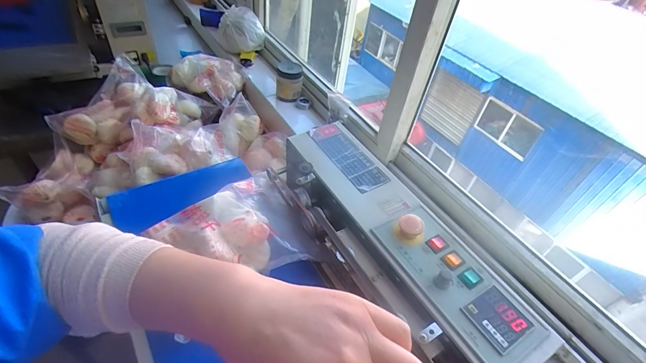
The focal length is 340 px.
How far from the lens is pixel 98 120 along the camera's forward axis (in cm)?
98.1

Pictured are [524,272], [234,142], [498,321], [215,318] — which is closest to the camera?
[215,318]

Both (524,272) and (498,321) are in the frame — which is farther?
(524,272)

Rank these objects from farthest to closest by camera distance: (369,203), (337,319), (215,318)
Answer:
(369,203), (215,318), (337,319)

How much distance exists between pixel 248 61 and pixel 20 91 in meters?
0.726

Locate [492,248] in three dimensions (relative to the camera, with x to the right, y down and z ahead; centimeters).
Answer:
(39.0, 15.5, 78.7)

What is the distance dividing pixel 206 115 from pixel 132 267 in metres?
0.978

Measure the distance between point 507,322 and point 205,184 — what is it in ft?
2.086

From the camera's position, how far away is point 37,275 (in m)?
0.266

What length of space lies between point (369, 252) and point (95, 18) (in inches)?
47.20

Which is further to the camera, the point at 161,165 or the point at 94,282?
the point at 161,165

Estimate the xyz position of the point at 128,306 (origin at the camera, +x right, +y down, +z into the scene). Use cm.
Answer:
(-14.9, 9.6, 26.1)

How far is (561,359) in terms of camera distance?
616mm

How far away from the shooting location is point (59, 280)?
0.271m

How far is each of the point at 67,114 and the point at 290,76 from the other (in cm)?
63.4

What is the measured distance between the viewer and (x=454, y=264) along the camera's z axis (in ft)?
1.697

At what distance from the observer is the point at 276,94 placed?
1.146 meters

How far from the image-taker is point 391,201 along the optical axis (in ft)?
1.973

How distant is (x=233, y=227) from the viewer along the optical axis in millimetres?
522

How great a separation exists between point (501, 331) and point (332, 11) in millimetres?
1765

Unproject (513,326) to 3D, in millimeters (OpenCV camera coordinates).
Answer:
(253, 192, 453)

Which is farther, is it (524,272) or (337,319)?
(524,272)

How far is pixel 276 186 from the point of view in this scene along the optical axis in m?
0.715
